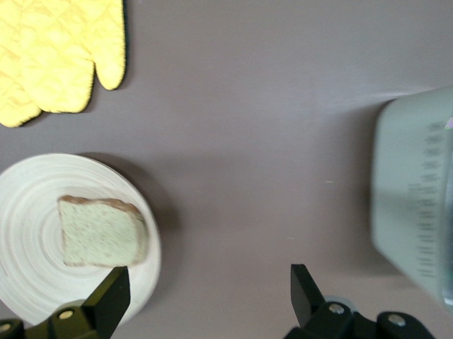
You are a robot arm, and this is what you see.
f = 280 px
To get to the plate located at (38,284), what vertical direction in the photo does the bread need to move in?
Down.
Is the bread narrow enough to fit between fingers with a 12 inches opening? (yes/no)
Yes.
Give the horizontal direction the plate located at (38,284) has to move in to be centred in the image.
Right.
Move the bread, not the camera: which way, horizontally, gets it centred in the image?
Right.
